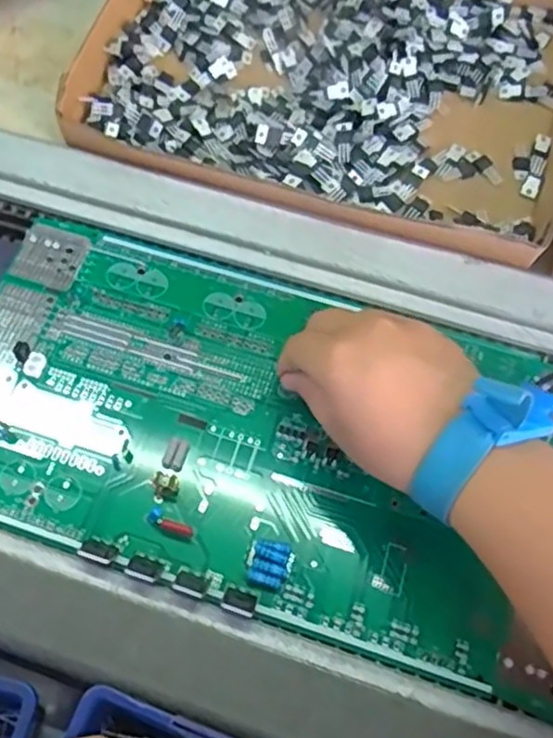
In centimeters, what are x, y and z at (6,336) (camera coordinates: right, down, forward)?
(-15.3, -1.8, 37.1)

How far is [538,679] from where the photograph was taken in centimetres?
31.8

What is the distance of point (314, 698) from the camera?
289 millimetres

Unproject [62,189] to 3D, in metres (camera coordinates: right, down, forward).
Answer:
(-0.132, -0.110, 0.411)

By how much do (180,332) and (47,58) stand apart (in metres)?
0.251

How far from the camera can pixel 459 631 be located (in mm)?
322

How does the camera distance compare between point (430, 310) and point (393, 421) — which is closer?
point (393, 421)

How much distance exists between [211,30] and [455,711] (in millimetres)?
446

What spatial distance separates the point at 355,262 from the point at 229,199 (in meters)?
0.085

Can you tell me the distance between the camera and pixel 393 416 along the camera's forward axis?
29.4 centimetres

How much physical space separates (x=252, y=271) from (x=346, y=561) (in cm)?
17.6

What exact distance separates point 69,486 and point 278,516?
10.7cm

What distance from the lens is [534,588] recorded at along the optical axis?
0.272 meters

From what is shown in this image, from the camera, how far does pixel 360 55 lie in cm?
46.0

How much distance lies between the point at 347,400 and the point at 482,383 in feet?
0.186

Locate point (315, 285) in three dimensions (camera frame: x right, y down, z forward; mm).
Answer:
(22, -48, 402)

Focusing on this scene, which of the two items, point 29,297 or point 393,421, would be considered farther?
point 29,297

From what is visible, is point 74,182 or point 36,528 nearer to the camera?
point 36,528

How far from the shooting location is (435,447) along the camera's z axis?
0.286m

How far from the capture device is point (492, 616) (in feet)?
1.070

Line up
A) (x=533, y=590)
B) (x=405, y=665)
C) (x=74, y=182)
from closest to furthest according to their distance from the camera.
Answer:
(x=533, y=590) < (x=405, y=665) < (x=74, y=182)

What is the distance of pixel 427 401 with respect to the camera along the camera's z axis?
294 millimetres

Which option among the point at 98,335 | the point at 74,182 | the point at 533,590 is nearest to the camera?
the point at 533,590
